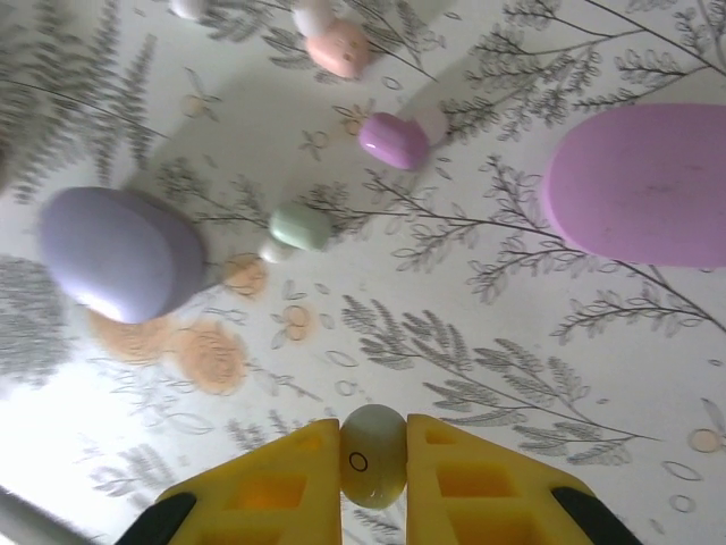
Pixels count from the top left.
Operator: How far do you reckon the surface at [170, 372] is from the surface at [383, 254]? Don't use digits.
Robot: Ten centimetres.
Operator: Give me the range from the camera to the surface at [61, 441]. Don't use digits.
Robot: Twenty centimetres.
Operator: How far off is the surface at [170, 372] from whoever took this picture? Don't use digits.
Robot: Eighteen centimetres.
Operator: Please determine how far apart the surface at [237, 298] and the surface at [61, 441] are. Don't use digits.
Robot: Twelve centimetres.
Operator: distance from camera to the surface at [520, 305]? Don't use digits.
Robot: Fifteen centimetres.
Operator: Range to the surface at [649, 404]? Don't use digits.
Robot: Fourteen centimetres.
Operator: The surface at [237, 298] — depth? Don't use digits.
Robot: Seventeen centimetres.
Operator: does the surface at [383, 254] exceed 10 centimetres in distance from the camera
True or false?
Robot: True.
